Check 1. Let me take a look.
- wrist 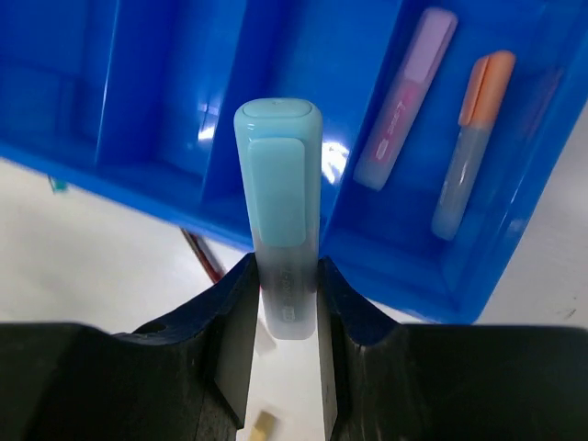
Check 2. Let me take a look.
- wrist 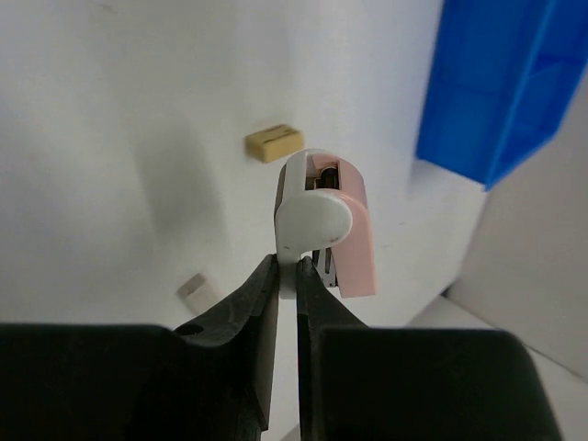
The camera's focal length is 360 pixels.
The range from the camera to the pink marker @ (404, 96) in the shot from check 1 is 227 millimetres.
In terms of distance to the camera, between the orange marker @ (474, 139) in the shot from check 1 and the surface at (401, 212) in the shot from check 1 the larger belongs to the surface at (401, 212) in the shot from check 1.
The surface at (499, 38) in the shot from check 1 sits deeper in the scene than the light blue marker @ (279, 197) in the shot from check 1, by 115 millimetres.
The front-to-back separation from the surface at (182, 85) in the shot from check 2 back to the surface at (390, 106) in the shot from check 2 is 137 millimetres.
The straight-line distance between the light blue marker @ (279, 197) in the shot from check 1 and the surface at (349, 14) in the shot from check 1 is 190 millimetres.
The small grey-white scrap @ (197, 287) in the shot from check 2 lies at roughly 253 millimetres from the camera.
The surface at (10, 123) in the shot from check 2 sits 150 millimetres from the camera.
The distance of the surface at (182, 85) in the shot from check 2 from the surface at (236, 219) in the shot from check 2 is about 102 millimetres.
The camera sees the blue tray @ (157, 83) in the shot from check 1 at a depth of 274 millimetres.
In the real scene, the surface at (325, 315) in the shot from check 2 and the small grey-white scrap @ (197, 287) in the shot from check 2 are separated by 188 millimetres, point to point.
